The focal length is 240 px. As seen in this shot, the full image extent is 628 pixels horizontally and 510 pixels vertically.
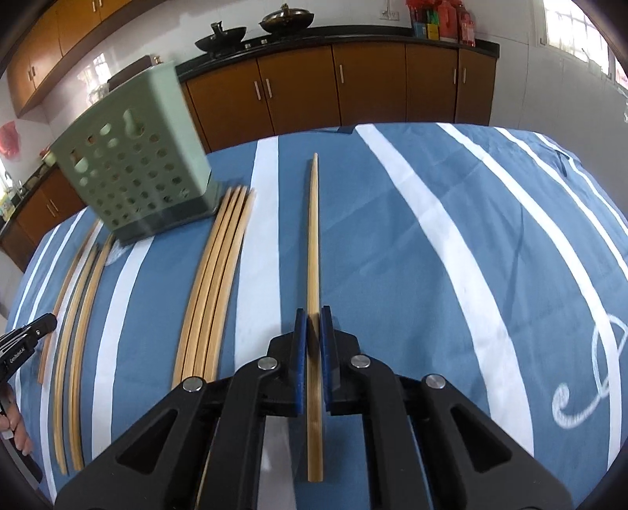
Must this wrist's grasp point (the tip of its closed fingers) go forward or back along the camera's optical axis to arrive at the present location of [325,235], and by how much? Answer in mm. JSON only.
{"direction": "forward", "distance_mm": 41}

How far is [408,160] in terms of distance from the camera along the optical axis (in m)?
0.22

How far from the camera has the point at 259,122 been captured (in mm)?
1137

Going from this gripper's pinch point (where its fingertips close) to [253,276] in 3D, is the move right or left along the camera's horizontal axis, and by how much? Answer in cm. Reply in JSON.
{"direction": "left", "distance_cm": 4.1}

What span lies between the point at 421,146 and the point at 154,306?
30.7 cm

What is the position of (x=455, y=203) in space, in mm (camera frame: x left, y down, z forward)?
(-117, -43, 174)

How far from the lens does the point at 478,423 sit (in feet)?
0.14

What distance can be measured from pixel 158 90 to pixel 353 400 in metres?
0.20

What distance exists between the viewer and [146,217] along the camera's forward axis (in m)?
0.19

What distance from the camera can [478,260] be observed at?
137 mm

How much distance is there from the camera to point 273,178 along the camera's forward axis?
22.7 cm

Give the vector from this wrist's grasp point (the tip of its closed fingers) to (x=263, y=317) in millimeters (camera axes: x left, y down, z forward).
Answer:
(30, 0, 6)

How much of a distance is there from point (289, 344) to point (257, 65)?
1280mm

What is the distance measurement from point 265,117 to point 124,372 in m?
1.30

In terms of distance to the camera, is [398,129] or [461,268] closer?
[461,268]

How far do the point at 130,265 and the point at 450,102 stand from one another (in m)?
1.71

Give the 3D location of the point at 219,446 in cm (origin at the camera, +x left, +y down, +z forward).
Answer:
(2.2, 4.4, 4.0)

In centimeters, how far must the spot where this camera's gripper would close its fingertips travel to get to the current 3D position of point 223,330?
5.6

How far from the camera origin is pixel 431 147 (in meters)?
0.24

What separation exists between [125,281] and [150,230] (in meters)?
0.06

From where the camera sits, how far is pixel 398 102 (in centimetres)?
114.1

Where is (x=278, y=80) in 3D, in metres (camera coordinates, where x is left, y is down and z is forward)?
(0.178, -0.874, 0.979)

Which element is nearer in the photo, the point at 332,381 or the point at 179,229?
the point at 332,381

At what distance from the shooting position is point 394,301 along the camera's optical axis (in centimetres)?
13.0

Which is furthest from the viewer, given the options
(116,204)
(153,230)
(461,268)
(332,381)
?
(153,230)

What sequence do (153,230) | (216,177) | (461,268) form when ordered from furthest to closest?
(216,177)
(153,230)
(461,268)

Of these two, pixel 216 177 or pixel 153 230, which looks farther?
pixel 216 177
